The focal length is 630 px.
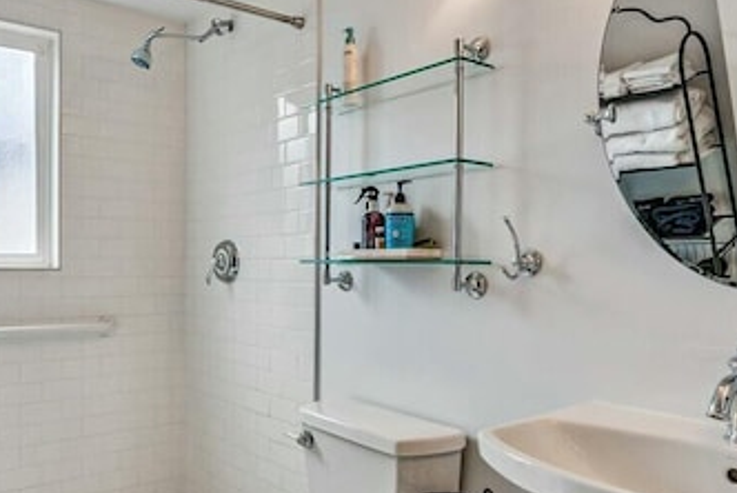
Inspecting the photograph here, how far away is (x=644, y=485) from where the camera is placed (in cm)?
122

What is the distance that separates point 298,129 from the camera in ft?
7.21

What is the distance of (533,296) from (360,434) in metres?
0.53

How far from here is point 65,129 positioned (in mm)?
2407

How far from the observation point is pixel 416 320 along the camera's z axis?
1.79m

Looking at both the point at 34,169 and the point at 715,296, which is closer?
the point at 715,296

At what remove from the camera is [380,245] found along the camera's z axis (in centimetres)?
178

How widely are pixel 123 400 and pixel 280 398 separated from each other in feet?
2.71

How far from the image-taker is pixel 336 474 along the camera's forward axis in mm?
1651

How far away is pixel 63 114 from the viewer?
2.40m

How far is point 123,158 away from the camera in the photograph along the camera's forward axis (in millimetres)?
2574

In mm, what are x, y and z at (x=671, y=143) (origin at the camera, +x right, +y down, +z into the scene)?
(571, -197, 1360)

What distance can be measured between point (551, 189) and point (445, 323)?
43 cm

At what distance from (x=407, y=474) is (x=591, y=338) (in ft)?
1.71

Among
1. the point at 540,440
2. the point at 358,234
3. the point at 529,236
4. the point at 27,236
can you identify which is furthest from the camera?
the point at 27,236

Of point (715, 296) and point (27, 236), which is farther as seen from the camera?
point (27, 236)

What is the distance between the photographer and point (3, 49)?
231cm

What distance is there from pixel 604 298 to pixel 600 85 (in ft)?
1.48

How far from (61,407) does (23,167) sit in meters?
0.99

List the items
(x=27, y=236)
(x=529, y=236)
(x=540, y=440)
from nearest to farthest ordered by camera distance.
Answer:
(x=540, y=440)
(x=529, y=236)
(x=27, y=236)

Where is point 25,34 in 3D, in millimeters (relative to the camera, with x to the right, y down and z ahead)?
(-1374, -852, 2345)

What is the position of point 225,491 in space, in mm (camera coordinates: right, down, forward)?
(-590, 1004, 2468)

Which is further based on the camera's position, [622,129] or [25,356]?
[25,356]
